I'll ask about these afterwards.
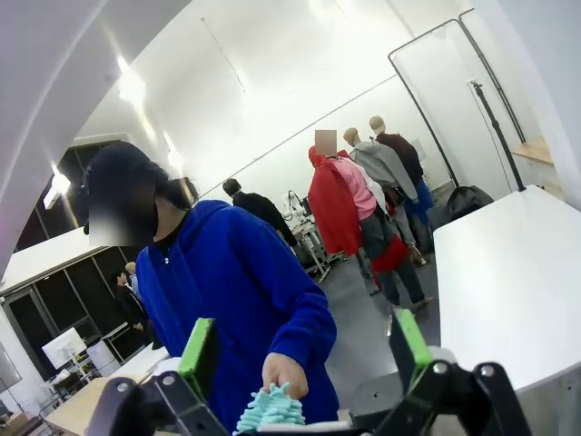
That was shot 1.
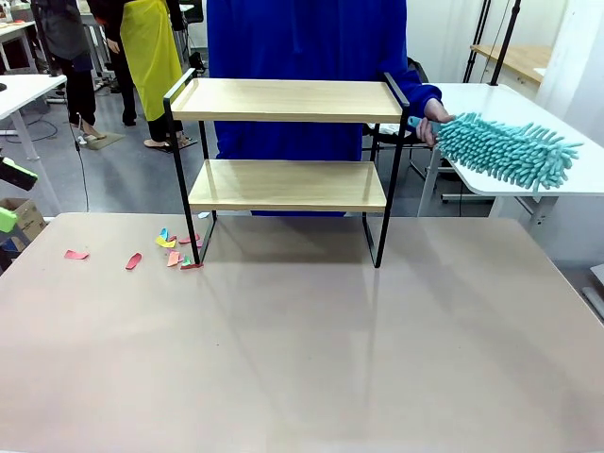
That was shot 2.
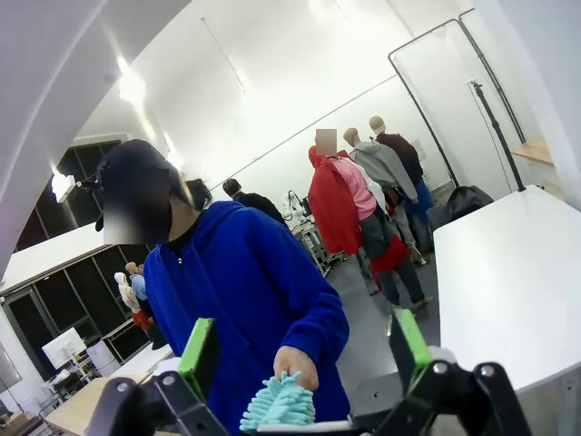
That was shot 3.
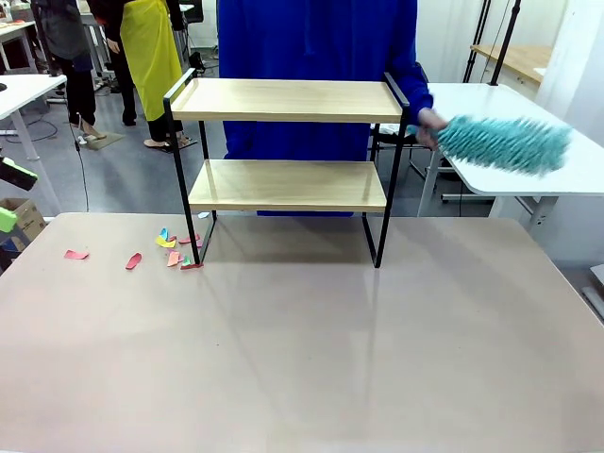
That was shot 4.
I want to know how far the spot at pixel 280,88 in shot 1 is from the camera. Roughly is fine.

Approximately 19 feet.

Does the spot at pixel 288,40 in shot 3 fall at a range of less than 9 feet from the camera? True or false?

false

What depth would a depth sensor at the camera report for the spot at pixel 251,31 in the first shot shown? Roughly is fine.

Estimated at 18 feet.

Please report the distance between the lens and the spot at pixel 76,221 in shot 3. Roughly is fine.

Approximately 22 feet.

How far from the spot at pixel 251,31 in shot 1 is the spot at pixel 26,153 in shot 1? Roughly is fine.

approx 16 feet

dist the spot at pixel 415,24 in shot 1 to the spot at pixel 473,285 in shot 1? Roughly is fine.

Around 18 feet.

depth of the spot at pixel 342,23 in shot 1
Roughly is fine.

Somewhere near 17 feet.

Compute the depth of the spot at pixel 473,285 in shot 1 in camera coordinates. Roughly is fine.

Depth: 3 feet.

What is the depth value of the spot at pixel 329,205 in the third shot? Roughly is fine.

8 feet from the camera.

